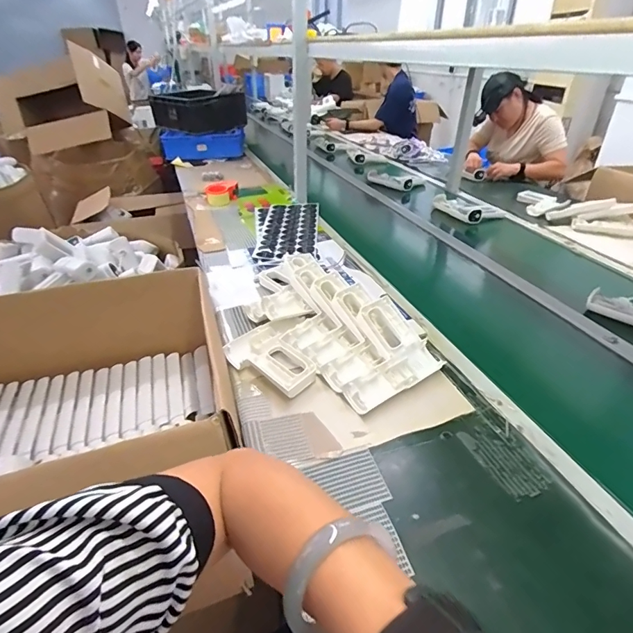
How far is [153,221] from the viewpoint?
8.234 ft

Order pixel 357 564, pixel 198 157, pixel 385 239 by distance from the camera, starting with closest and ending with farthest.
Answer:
pixel 357 564 → pixel 198 157 → pixel 385 239

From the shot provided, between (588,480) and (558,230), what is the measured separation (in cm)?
107.2

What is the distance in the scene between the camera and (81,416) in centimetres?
84.7

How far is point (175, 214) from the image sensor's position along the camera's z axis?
8.271ft

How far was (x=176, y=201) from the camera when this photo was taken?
8.615ft

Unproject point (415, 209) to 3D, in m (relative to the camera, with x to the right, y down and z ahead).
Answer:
(0.479, -0.519, 2.008)

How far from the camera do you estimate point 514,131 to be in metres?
1.944

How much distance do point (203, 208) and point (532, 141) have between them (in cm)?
148.3

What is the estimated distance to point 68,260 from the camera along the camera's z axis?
1306mm

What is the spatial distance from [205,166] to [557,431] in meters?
2.377

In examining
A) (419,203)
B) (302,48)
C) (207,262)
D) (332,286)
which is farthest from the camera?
(419,203)

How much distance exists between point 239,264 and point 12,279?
860 millimetres

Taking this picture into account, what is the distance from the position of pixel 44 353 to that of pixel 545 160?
203.0 cm

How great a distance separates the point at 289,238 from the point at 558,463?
961 mm

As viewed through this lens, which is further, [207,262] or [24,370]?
[207,262]

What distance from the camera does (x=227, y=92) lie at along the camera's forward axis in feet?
6.840

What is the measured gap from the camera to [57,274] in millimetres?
1328

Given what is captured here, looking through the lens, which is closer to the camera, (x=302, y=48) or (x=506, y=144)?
(x=302, y=48)

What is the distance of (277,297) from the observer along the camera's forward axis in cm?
91.9

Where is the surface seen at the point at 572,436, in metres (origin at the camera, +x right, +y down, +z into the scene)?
(1.364, 0.637, 2.207)

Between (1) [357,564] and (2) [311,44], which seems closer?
(1) [357,564]

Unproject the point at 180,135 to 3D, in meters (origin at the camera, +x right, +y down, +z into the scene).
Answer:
(-0.749, -0.993, 2.280)
